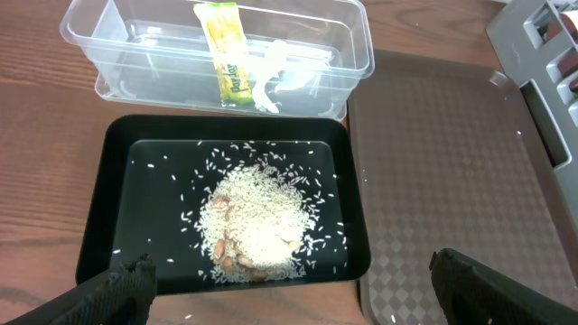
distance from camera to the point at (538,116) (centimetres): 45
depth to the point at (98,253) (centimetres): 28
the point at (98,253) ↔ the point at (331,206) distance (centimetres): 25
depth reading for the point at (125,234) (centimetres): 30
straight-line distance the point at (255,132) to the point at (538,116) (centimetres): 44
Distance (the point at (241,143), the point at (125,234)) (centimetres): 16
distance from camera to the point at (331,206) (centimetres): 35
